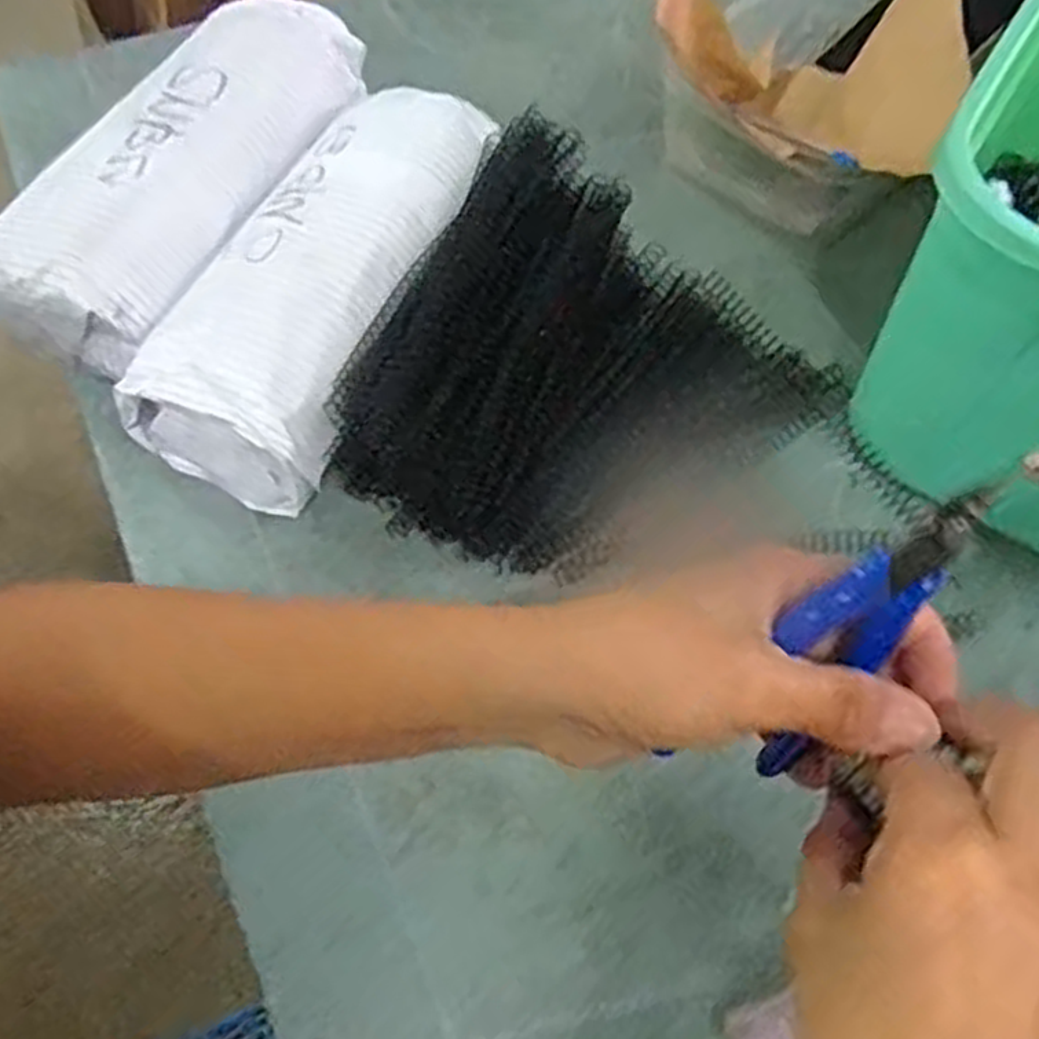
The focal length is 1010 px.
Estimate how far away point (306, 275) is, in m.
0.52
